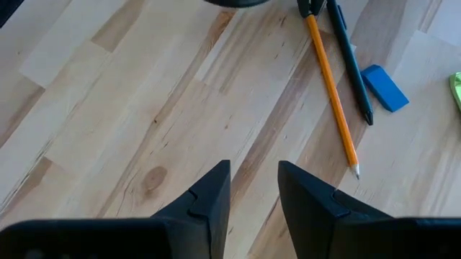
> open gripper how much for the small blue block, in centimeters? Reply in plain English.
About 2.2 centimetres, judging by the image.
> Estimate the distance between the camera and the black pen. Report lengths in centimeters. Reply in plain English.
Depth: 24.4 centimetres.
